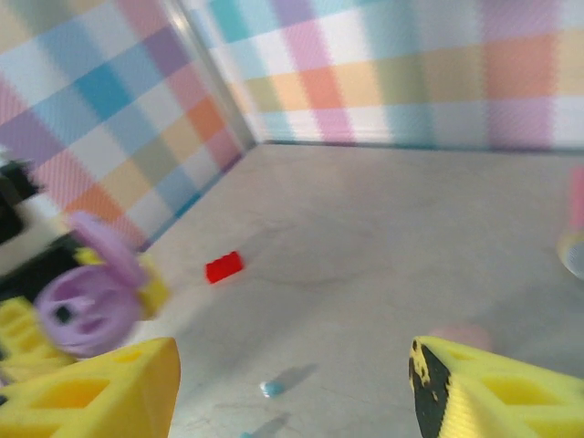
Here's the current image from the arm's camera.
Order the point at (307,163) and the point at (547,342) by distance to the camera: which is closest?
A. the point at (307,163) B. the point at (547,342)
B
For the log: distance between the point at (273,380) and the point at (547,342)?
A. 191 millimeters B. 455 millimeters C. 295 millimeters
C
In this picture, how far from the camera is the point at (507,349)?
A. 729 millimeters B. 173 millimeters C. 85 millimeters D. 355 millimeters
D
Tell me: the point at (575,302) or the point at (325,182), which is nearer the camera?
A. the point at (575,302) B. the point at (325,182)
A
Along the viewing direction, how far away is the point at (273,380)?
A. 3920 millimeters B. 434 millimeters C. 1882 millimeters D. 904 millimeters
B
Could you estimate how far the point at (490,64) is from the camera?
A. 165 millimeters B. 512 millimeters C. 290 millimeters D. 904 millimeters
B
